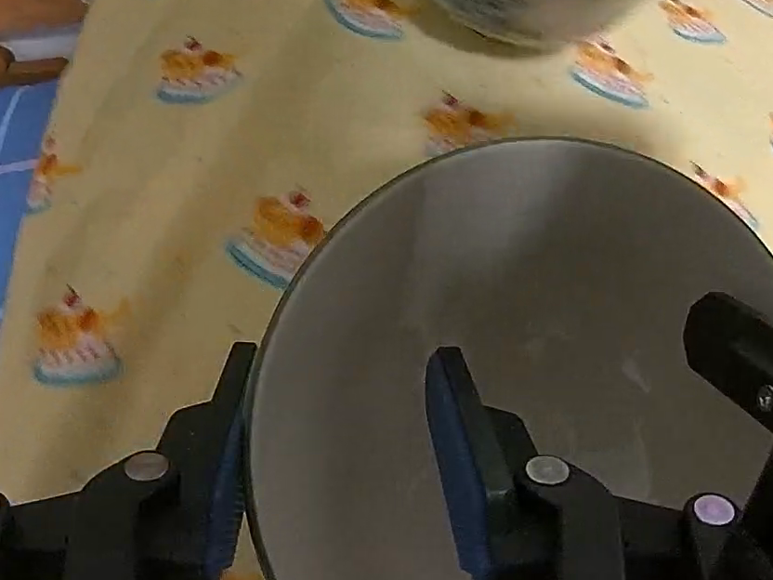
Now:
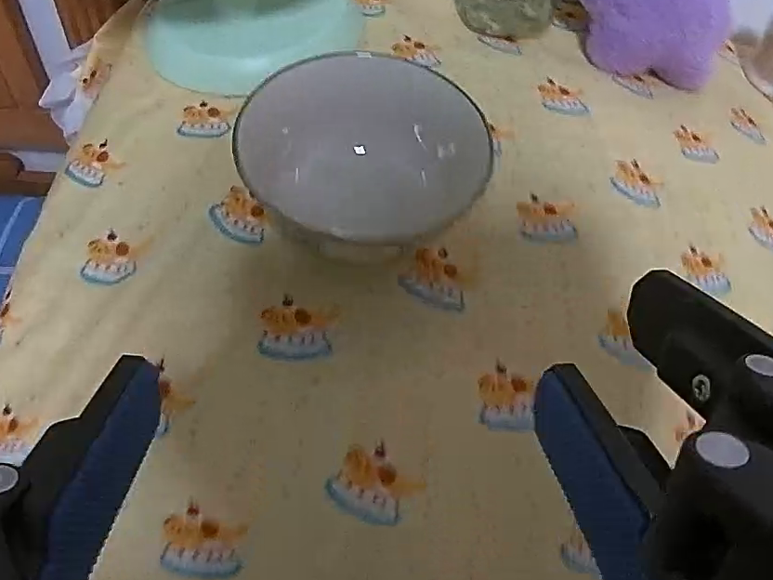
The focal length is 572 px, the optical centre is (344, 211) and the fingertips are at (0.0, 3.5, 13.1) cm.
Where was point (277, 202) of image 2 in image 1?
out of view
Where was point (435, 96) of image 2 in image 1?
out of view
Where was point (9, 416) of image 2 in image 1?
[78, 308]
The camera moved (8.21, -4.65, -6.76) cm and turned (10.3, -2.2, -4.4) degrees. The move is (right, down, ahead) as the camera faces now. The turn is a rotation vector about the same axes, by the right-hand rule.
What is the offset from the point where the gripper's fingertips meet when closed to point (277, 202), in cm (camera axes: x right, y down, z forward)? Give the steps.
Match in image 1: out of view, so can't triangulate
Estimated depth ≈ 28.1 cm
Right of the camera = (x − centre x) × depth ÷ focal length = (277 − 344) × 28.1 ÷ 572 = -3.3 cm
Down from the camera = (y − centre y) × depth ÷ focal length = (202 − 211) × 28.1 ÷ 572 = -0.4 cm
Offset = (right, down, depth) − fingertips = (-3.3, -0.4, 28.1) − (0.0, 3.5, 13.1) = (-3.3, -3.9, 15.0) cm
Would closing now pinch that exact spot? no
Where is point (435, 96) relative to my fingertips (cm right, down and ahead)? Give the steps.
Match in image 1: out of view, so can't triangulate
Estimated depth ≈ 30.1 cm
Right of the camera ≈ 4.9 cm
Down from the camera ≈ -6.2 cm
Offset = (right, down, depth) − fingertips = (4.9, -6.2, 30.1) − (0.0, 3.5, 13.1) = (4.9, -9.7, 17.0) cm
Would closing now pinch that exact spot? no
